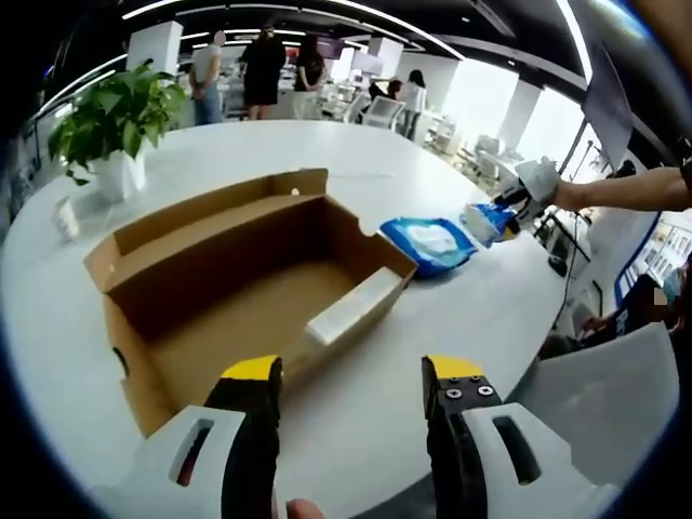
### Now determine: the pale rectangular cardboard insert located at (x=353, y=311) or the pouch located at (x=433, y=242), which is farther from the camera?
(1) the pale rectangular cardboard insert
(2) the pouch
(2) the pouch

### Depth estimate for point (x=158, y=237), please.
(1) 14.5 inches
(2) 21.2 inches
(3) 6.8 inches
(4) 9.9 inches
(4) 9.9 inches

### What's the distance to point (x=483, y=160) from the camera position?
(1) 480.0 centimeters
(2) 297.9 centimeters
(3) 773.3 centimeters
(2) 297.9 centimeters

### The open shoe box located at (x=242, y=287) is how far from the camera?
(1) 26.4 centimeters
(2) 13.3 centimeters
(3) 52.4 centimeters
(1) 26.4 centimeters

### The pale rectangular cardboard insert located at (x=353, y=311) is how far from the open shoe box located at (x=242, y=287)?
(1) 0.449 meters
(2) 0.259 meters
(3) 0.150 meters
(3) 0.150 meters

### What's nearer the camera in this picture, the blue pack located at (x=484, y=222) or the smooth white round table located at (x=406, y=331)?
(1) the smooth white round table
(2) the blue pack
(1) the smooth white round table

